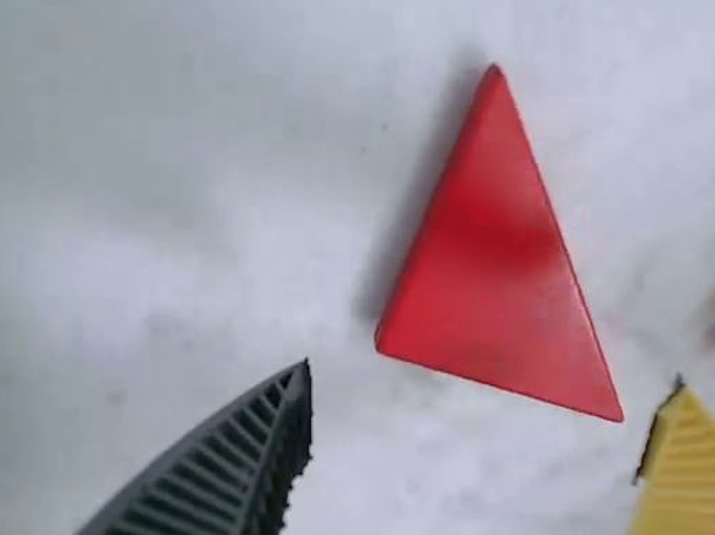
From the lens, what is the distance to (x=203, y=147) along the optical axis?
0.133m

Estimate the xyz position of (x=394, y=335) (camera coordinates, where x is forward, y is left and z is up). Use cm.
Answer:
(14.3, -0.9, -1.6)

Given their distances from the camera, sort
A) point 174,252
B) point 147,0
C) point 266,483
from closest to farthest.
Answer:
1. point 266,483
2. point 147,0
3. point 174,252

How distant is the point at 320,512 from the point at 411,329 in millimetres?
76

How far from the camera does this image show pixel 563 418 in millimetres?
168

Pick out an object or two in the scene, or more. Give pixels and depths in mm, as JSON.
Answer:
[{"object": "red triangle", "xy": [494, 260], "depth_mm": 135}]

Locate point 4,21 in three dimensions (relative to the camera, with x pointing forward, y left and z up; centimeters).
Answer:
(12.1, 6.8, 4.8)

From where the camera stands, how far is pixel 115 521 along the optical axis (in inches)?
3.28

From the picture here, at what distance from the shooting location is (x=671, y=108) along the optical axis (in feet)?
0.423

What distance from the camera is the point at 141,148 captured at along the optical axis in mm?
133

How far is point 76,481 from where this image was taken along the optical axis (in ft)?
0.590

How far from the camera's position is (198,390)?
0.538 feet

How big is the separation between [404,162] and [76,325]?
0.090 meters

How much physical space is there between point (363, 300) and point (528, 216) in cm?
4.4

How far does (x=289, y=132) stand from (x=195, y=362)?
6.6 centimetres

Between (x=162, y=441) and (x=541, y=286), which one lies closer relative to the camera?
(x=541, y=286)

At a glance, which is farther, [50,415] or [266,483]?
[50,415]

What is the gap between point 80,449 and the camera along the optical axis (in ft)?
0.571
